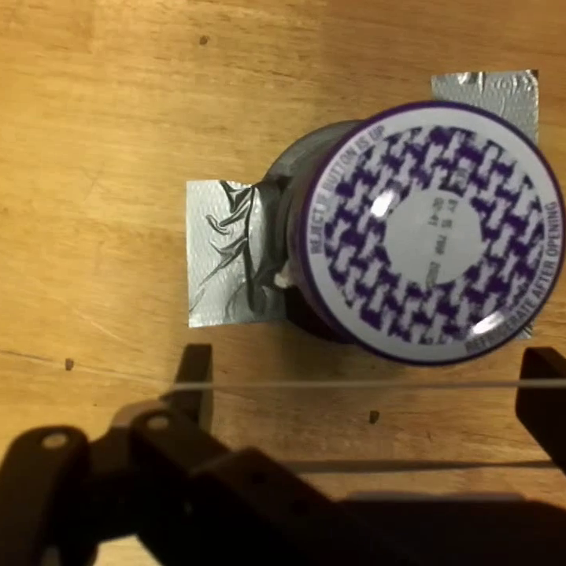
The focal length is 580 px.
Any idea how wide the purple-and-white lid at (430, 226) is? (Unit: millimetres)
approx. 65 millimetres

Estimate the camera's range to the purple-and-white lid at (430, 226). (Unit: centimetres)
approx. 14 centimetres

